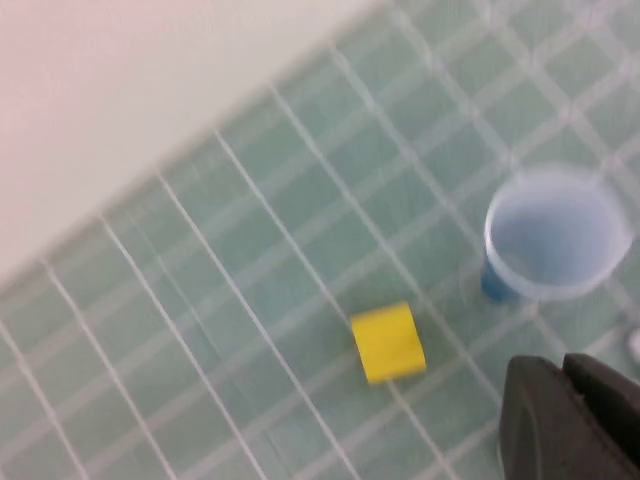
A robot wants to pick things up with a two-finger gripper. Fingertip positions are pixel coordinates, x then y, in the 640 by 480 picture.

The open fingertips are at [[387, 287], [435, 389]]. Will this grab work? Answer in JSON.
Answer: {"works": true}

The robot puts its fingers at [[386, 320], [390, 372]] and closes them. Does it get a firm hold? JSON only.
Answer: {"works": false, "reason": "too_narrow"}

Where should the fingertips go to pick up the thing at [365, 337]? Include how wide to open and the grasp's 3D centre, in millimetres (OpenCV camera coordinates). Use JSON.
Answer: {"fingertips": [[381, 283], [396, 412]], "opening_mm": 81, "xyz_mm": [42, 63, 387]}

